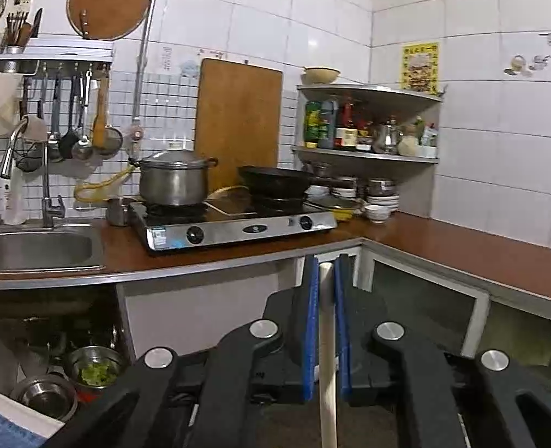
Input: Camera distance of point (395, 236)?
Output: 134 centimeters.
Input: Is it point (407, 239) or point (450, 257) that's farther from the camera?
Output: Point (407, 239).
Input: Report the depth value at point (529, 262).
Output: 97 centimeters.
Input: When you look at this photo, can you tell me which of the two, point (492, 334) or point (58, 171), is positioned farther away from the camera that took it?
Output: Point (58, 171).
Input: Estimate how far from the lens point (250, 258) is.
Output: 103 centimeters.
